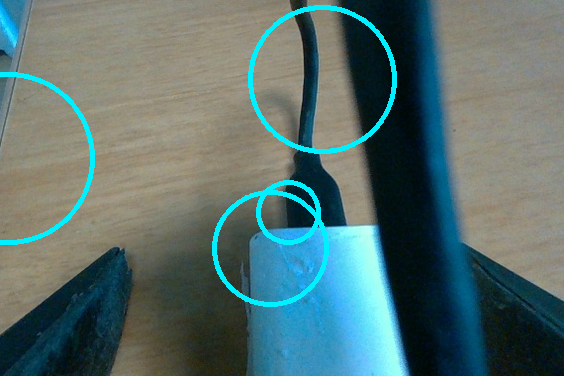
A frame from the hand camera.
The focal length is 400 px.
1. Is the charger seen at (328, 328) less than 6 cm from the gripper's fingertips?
Yes.
